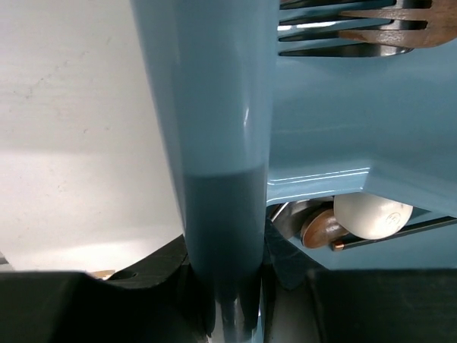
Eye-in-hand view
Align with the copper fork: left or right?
right
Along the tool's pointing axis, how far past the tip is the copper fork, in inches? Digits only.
2.1
